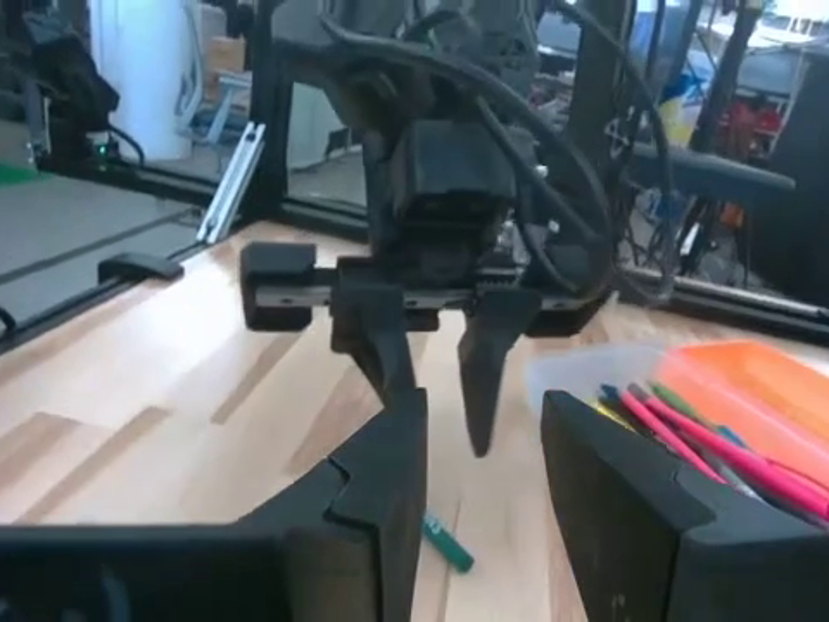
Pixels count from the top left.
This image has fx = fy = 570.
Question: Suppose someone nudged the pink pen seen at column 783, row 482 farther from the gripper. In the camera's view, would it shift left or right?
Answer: right

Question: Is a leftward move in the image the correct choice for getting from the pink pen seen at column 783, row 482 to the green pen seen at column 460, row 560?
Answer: yes

